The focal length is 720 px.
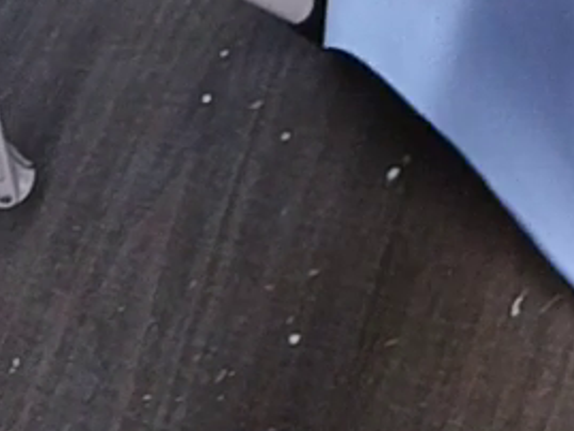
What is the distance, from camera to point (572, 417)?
0.174 m

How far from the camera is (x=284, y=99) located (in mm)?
264

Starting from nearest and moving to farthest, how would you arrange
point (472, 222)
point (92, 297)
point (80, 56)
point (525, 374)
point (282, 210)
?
1. point (525, 374)
2. point (472, 222)
3. point (282, 210)
4. point (92, 297)
5. point (80, 56)

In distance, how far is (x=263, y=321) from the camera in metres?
0.229

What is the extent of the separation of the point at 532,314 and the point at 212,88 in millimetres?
156

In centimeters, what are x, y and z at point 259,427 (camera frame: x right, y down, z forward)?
(-0.9, 6.5, 21.4)

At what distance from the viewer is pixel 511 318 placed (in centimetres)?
19.3

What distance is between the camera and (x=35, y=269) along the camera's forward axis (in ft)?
0.943

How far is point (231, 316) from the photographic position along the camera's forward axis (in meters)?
0.235

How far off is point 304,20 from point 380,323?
0.108 meters

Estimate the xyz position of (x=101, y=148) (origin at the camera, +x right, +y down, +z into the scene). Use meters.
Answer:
(-0.079, -0.029, 0.299)

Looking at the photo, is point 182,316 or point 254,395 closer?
point 254,395

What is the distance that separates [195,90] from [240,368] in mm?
119

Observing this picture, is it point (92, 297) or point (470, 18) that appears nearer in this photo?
point (470, 18)

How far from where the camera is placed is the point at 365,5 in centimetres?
22.4

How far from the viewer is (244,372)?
8.83 inches

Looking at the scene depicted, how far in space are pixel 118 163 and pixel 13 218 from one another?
0.061 metres

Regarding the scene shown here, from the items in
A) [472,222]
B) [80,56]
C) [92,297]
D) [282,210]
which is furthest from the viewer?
[80,56]

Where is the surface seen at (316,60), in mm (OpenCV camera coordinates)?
(11, -58, 265)

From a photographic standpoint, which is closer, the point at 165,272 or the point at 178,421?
the point at 178,421

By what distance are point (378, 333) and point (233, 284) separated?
5.6 cm

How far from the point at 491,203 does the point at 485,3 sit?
2.51 inches

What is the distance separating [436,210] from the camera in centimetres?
21.7
